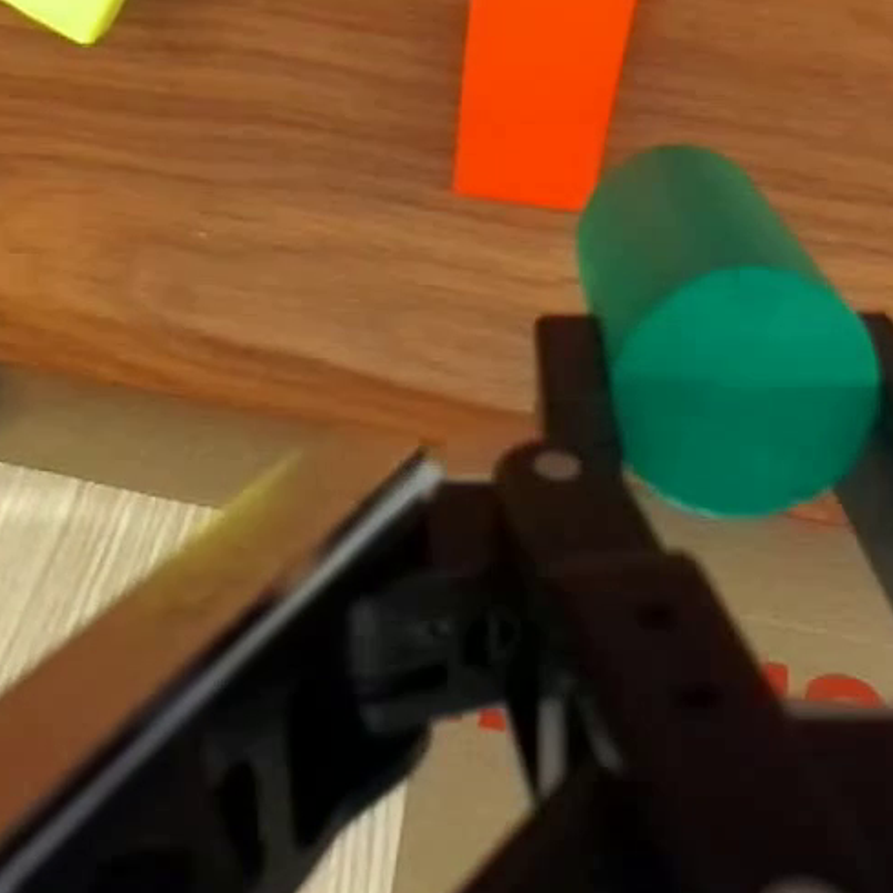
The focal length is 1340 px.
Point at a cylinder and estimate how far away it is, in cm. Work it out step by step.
Location: (744, 391)
Opposite edges: (605, 358), (845, 300)
Apparent span = √((845 - 605)² + (358 - 300)²) = 247 px
Actual span ≈ 2.7 cm
Depth = focal length × actual span / apparent span = 1340 × 2.7 / 247 = 14.6 cm
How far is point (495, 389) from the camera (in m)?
0.309
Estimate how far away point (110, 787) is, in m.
0.085
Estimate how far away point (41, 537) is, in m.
0.330
